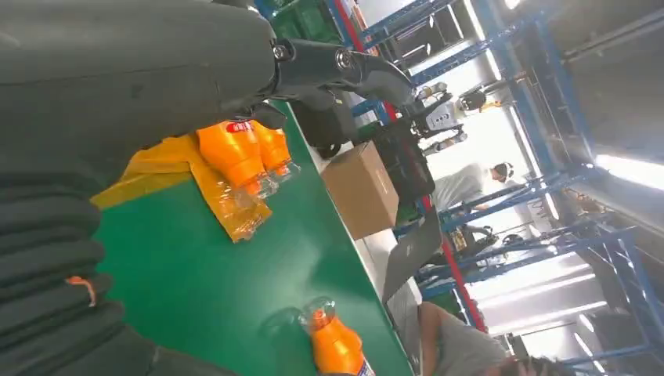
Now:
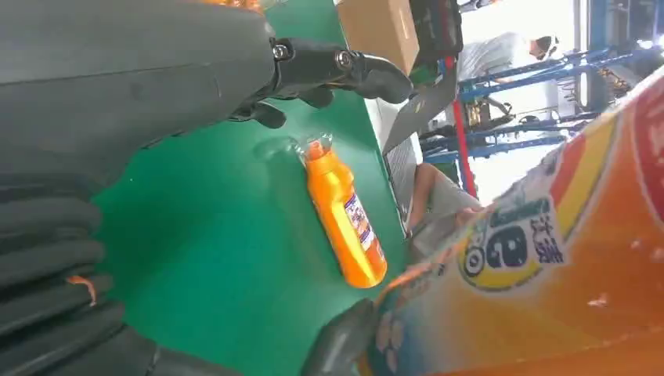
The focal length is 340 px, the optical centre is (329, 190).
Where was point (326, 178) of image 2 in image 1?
[333, 349]
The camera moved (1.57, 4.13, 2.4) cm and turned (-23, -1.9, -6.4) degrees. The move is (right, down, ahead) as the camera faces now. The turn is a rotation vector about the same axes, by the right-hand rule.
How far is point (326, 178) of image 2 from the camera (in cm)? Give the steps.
Match in image 1: (333, 349)
Lens distortion: small
Corrected for the turn = (333, 349) rotated by (23, 1.9, 6.4) degrees = (335, 203)
Parallax in y = 203 - 178 = 25 px
Pixels from centre = 203 - 190 = 13 px
Depth = (focal length * move down - pixels from centre * move ahead) / parallax = (340 * 4.13 - 13 * 2.4) / 25 = (1404.2 - 31.2) / 25 = 1373 / 25 = 54.9 cm
